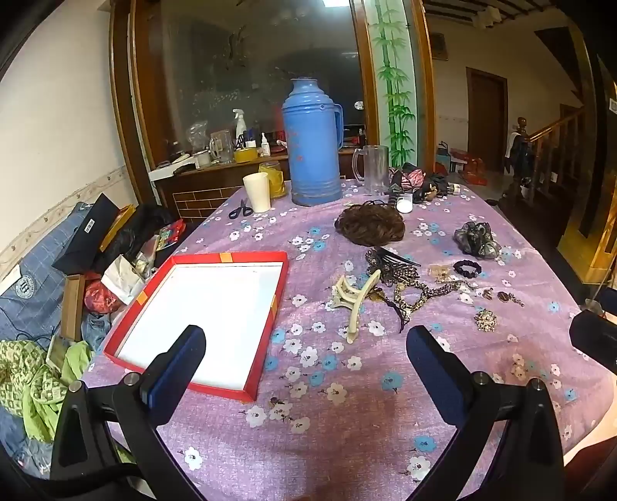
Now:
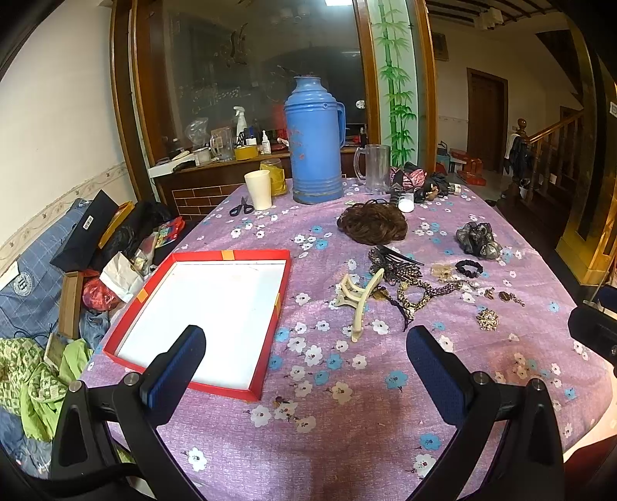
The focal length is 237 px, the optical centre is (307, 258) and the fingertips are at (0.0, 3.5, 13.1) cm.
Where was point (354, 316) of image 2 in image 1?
[349, 317]
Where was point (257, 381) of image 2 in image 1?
[253, 382]
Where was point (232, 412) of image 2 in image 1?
[228, 412]
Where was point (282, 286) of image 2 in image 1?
[278, 288]
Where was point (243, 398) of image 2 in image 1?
[239, 398]
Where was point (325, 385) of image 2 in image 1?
[320, 386]
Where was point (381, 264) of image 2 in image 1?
[378, 265]
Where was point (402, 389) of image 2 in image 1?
[397, 390]
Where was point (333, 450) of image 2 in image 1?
[327, 451]
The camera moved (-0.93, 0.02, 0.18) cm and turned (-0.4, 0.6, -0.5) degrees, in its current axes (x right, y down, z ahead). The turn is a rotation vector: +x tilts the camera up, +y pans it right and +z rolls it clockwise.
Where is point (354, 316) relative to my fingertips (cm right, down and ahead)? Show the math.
Same point in image 1: (349, 317)
Lens distortion: small
Corrected for the turn = (349, 317) rotated by (0.4, -0.6, 0.5) degrees = (346, 315)
Shift in x = 346 - 354 = -8 px, too small to triangulate
Depth ≈ 31.9 cm
Right of the camera ≈ 6.5 cm
Down from the camera ≈ 8.1 cm
From the fingertips = (right, down, depth) - fingertips = (6.5, 8.1, 31.9) - (0.0, 3.5, 13.1) = (6.5, 4.6, 18.8) cm
Is that point where the fingertips would close? no
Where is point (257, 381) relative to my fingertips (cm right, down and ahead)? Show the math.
Same point in image 1: (253, 382)
Lens distortion: too large to triangulate
Depth ≈ 22.7 cm
Right of the camera ≈ -5.3 cm
Down from the camera ≈ 13.2 cm
From the fingertips = (right, down, depth) - fingertips = (-5.3, 13.2, 22.7) - (0.0, 3.5, 13.1) = (-5.3, 9.7, 9.6) cm
Is that point where the fingertips would close? no
